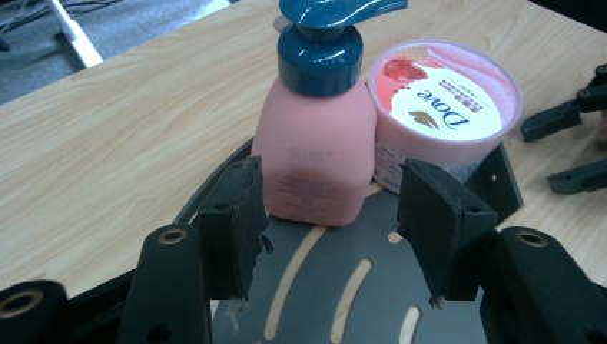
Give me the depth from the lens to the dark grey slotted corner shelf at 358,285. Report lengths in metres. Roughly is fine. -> 0.20 metres
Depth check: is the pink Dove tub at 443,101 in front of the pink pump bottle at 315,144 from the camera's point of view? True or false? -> false
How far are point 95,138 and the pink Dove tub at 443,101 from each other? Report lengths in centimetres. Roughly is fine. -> 28 centimetres
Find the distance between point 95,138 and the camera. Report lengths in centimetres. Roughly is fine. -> 27 centimetres
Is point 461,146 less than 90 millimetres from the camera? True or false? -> false
